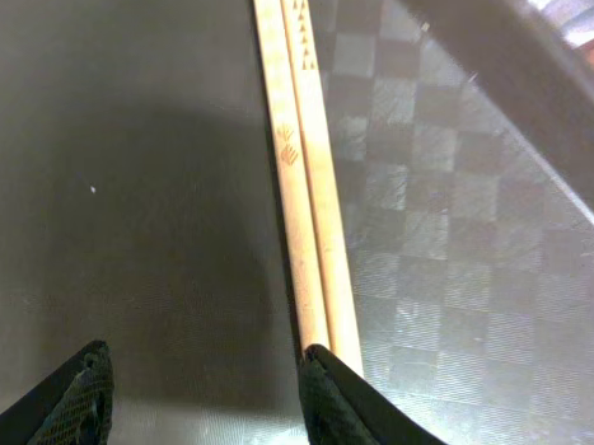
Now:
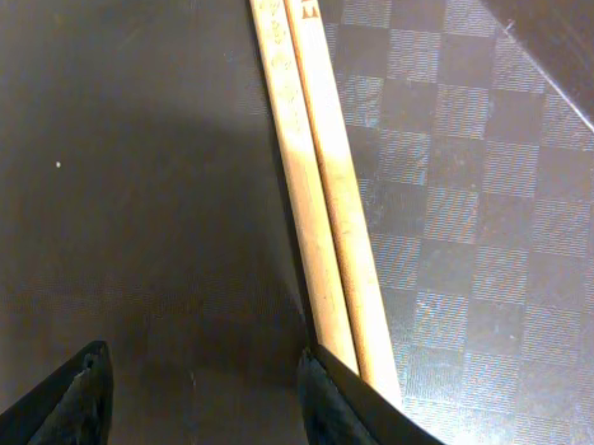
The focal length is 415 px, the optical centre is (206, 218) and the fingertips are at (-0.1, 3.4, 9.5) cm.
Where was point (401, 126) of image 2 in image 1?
[383, 160]
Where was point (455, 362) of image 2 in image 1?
[430, 361]
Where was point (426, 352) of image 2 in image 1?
[405, 352]
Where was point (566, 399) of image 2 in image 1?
[525, 393]
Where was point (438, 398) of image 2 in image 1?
[415, 391]
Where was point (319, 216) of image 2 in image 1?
[306, 236]
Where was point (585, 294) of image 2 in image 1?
[540, 303]
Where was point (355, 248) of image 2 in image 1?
[334, 264]
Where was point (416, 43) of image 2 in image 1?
[396, 91]
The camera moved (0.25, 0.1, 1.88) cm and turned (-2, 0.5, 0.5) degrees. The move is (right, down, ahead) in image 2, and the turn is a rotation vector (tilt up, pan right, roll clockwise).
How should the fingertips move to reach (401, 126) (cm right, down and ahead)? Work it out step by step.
In image 1: (383, 160)
Lens distortion: small
Without the rotation = (383, 160) rotated by (2, -0.5, -0.5) degrees = (379, 144)
Shift in x = 379 − 401 = -22 px
Pixels from centre = 379 − 206 = 173 px
Depth = (focal length × move right − pixels from centre × move ahead) / shift = (415 × 0.25 − 173 × 1.88) / (-22) = (103.75 − 325.24) / (-22) = -221.49 / (-22) = 10.1 cm
Right of the camera = (x − centre x) × depth / focal length = (401 − 206) × 10.1 / 415 = 4.7 cm
Down from the camera = (y − centre y) × depth / focal length = (126 − 218) × 10.1 / 415 = -2.2 cm
From the fingertips = (right, down, depth) − fingertips = (4.7, -2.2, 10.1) − (-0.1, 3.4, 9.5) = (4.8, -5.6, 0.6) cm
Would the fingertips close on that exact spot? no
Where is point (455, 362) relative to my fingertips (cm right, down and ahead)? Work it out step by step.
In image 1: (430, 361)
Lens distortion: small
Without the rotation = (430, 361) rotated by (2, -0.5, -0.5) degrees = (424, 342)
Shift in x = 424 − 455 = -31 px
Pixels from centre = 424 − 206 = 218 px
Depth = (focal length × move right − pixels from centre × move ahead) / shift = (415 × 0.25 − 218 × 1.88) / (-31) = (103.75 − 409.84) / (-31) = -306.09 / (-31) = 9.9 cm
Right of the camera = (x − centre x) × depth / focal length = (455 − 206) × 9.9 / 415 = 5.9 cm
Down from the camera = (y − centre y) × depth / focal length = (362 − 218) × 9.9 / 415 = 3.4 cm
From the fingertips = (right, down, depth) − fingertips = (5.9, 3.4, 9.9) − (-0.1, 3.4, 9.5) = (6.0, 0.0, 0.4) cm
Would the fingertips close on that exact spot? no
